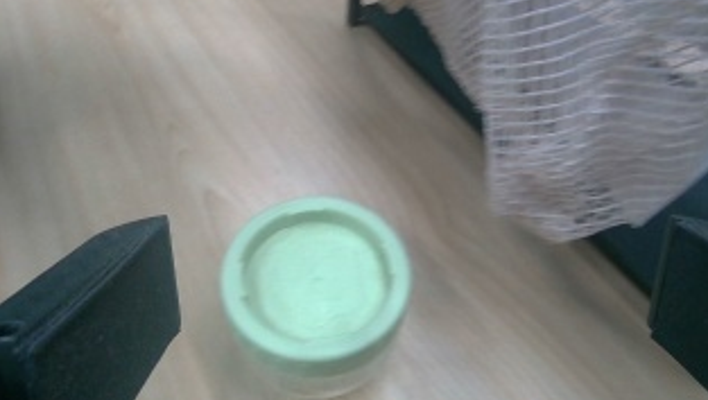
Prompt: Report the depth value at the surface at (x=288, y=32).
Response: 44.0 cm

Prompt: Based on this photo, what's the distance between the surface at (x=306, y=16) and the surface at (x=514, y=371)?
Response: 35.5 cm

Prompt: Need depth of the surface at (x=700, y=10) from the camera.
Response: 15.2 cm

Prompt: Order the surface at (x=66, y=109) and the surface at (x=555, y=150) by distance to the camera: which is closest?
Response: the surface at (x=555, y=150)

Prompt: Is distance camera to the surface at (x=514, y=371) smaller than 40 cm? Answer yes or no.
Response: yes

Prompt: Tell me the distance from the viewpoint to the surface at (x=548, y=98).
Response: 19.2 cm

